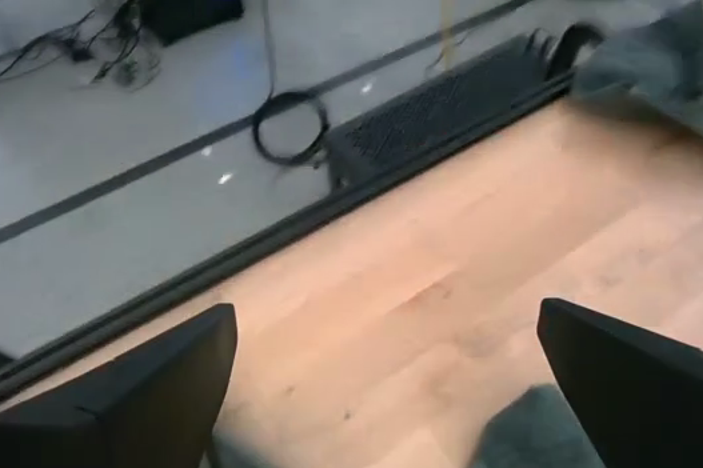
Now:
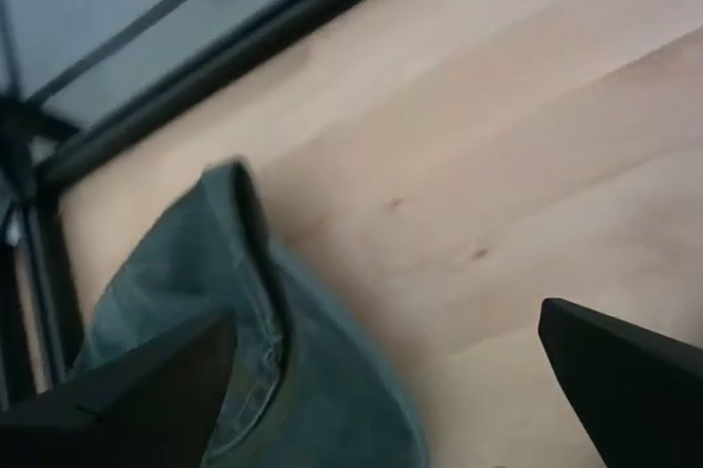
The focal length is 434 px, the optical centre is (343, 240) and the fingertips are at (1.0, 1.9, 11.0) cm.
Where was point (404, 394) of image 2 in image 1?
out of view
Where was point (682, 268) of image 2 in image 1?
[454, 407]
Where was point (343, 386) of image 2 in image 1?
out of view
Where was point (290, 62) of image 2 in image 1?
[208, 299]
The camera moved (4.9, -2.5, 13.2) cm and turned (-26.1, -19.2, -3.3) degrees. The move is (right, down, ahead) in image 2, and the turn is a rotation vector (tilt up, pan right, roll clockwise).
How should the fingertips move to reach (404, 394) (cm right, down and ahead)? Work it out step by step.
Same point in image 1: out of view, so can't triangulate
Depth ≈ 20.5 cm
Right of the camera = (x - centre x) * depth / focal length = (404 - 343) * 20.5 / 434 = 2.9 cm
Down from the camera = (y - centre y) * depth / focal length = (394 - 240) * 20.5 / 434 = 7.3 cm
Offset = (right, down, depth) - fingertips = (2.9, 7.3, 20.5) - (1.0, 1.9, 11.0) = (1.9, 5.4, 9.5) cm
Is that point where the fingertips would close? no
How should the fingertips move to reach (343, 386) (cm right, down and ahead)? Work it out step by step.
Same point in image 1: out of view, so can't triangulate
Depth ≈ 21.0 cm
Right of the camera = (x - centre x) * depth / focal length = (343 - 343) * 21.0 / 434 = 0.0 cm
Down from the camera = (y - centre y) * depth / focal length = (386 - 240) * 21.0 / 434 = 7.1 cm
Offset = (right, down, depth) - fingertips = (0.0, 7.1, 21.0) - (1.0, 1.9, 11.0) = (-1.0, 5.2, 10.0) cm
Is that point where the fingertips would close? no
